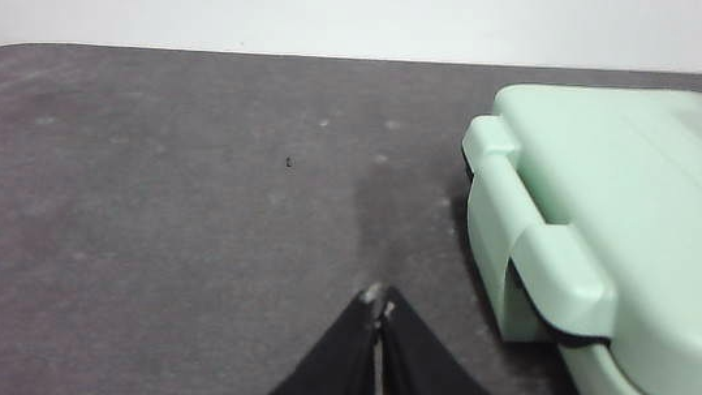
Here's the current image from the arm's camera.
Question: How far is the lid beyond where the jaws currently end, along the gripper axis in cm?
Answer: 10.8

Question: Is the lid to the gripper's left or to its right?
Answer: right

